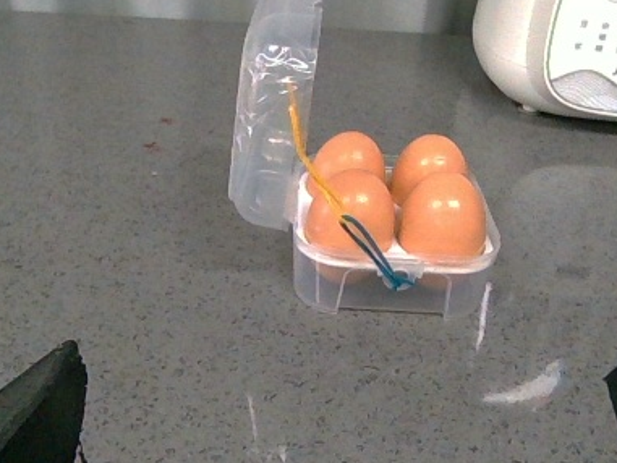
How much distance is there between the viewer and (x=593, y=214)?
1.354 feet

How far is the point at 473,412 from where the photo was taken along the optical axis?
0.266 m

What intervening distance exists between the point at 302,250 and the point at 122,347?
3.62 inches

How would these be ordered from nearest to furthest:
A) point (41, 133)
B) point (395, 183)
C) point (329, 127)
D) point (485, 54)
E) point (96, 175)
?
point (395, 183) → point (96, 175) → point (41, 133) → point (329, 127) → point (485, 54)

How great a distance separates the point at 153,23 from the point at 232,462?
1.981 feet

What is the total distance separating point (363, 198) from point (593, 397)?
130mm

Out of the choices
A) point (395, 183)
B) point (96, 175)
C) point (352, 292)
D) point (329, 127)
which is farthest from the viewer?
point (329, 127)

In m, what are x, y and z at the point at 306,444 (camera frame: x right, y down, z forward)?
(-0.001, 0.081, 0.246)

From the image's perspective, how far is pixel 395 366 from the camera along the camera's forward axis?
0.285m

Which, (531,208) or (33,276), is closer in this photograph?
(33,276)

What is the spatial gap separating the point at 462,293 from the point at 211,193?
0.171 m

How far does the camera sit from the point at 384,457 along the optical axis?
244 mm

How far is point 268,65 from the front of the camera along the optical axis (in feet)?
0.840

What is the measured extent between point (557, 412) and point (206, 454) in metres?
0.144

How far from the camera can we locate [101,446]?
0.784ft

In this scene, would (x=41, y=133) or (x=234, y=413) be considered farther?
(x=41, y=133)

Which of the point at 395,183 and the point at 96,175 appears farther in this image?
the point at 96,175

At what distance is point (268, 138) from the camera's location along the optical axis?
278 mm

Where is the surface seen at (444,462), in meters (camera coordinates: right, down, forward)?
(0.051, 0.087, 0.244)

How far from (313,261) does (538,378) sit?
0.112 meters

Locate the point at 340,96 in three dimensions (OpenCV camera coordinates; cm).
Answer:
(2.8, -11.7, 56.0)

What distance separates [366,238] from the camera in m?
0.288

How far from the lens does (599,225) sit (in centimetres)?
40.1
